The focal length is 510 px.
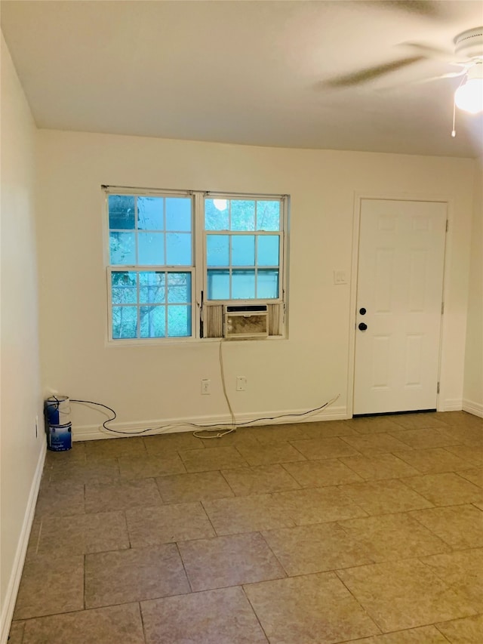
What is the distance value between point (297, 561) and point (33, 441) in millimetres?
1708

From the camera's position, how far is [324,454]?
152 inches

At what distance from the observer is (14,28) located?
7.07 ft

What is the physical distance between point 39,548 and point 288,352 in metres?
2.57

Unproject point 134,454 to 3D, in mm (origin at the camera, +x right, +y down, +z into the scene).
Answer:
(-789, 976, 3805)

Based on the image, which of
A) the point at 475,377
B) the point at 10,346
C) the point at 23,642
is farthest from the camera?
the point at 475,377

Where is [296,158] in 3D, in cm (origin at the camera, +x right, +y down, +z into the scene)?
(47, -138, 436)

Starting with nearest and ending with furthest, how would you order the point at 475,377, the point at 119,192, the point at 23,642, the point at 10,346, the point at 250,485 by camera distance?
the point at 23,642
the point at 10,346
the point at 250,485
the point at 119,192
the point at 475,377

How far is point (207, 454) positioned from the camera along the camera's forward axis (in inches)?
150

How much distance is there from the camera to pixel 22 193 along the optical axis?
9.53 ft

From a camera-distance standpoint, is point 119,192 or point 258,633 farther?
point 119,192

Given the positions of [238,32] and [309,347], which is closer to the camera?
[238,32]

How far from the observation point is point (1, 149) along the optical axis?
2.15 m

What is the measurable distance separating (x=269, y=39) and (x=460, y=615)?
2534mm

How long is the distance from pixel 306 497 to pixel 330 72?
7.81 feet

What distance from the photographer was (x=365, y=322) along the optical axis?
4707 mm

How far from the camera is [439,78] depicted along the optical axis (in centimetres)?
267

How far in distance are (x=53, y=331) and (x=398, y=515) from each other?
2737 millimetres

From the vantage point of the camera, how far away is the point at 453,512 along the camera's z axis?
297 cm

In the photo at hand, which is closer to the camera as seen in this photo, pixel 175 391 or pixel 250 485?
pixel 250 485

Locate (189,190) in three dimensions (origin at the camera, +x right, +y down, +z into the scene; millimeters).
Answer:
(-418, -1063, 4168)

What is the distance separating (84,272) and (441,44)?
2819 mm

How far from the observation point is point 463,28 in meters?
2.11
